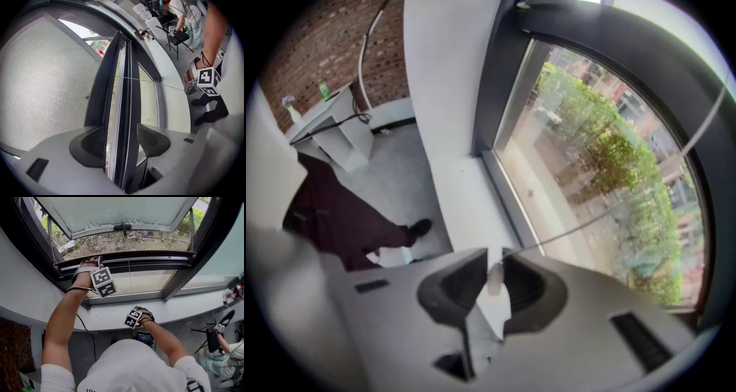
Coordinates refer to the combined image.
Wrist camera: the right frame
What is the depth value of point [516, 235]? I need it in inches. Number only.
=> 21.1
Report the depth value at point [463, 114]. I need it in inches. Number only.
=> 17.0
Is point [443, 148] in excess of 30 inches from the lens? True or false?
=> False.
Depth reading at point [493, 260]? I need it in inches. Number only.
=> 19.2
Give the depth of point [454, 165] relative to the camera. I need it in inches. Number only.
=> 25.3
